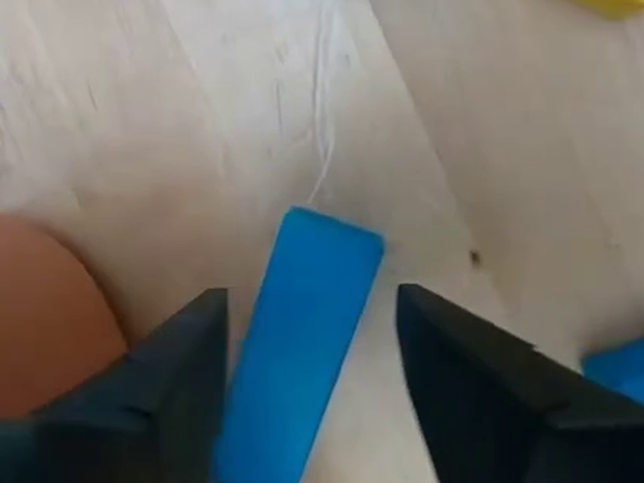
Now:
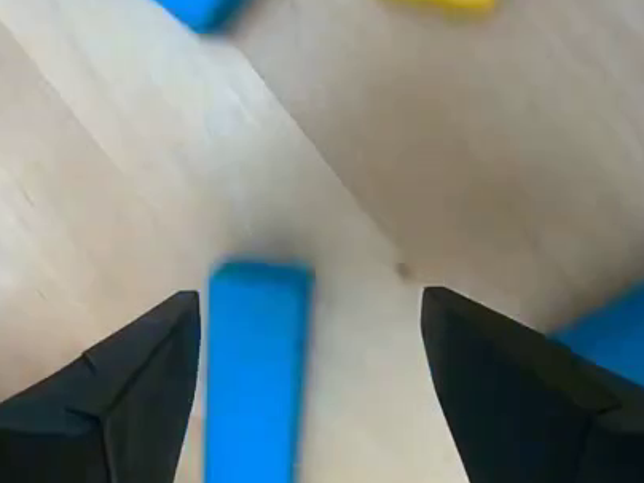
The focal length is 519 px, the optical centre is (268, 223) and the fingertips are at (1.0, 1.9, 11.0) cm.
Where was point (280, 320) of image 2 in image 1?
[348, 276]
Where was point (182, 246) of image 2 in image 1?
[249, 183]
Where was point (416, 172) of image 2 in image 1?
[515, 162]
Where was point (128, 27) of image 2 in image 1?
out of view
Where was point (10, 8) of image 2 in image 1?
out of view
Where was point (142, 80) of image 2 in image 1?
[255, 6]
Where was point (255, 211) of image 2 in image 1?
[338, 165]
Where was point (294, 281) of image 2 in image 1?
[364, 242]
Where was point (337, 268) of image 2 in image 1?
[407, 240]
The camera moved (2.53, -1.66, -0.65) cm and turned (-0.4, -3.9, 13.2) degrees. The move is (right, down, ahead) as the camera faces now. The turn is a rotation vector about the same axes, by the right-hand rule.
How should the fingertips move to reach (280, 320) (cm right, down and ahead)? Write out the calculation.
Same point in image 1: (348, 276)
Lens distortion: small
With the camera's turn undone = (348, 276) rotated by (0.4, 3.9, -13.2) degrees = (394, 249)
Disparity in x = 394 - 280 = 114 px
Pixels from centre = 394 - 268 = 126 px
Depth = (focal length * move right - pixels from centre * move ahead) / disparity = (519 * 2.53 - 126 * (-0.65)) / 114 = (1313.07 - (-81.9)) / 114 = 1394.97 / 114 = 12.2 cm
Right of the camera = (x - centre x) * depth / focal length = (280 - 268) * 12.2 / 519 = 0.3 cm
Down from the camera = (y - centre y) * depth / focal length = (320 - 223) * 12.2 / 519 = 2.3 cm
From the fingertips = (right, down, depth) - fingertips = (0.3, 2.3, 12.2) - (1.0, 1.9, 11.0) = (-0.7, 0.4, 1.2) cm
Between the fingers? maybe
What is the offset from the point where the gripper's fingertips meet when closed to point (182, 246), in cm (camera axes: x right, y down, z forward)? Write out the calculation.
Same point in image 1: (249, 183)
Lens distortion: small
With the camera's turn undone = (249, 183) rotated by (0.4, 3.9, -13.2) degrees = (275, 181)
Disparity in x = 275 - 182 = 93 px
Pixels from centre = 275 - 268 = 7 px
Depth = (focal length * move right - pixels from centre * move ahead) / disparity = (519 * 2.53 - 7 * (-0.65)) / 93 = (1313.07 - (-4.55)) / 93 = 1317.62 / 93 = 14.2 cm
Right of the camera = (x - centre x) * depth / focal length = (182 - 268) * 14.2 / 519 = -2.4 cm
Down from the camera = (y - centre y) * depth / focal length = (246 - 223) * 14.2 / 519 = 0.6 cm
From the fingertips = (right, down, depth) - fingertips = (-2.4, 0.6, 14.2) - (1.0, 1.9, 11.0) = (-3.4, -1.3, 3.2) cm
Between the fingers? no
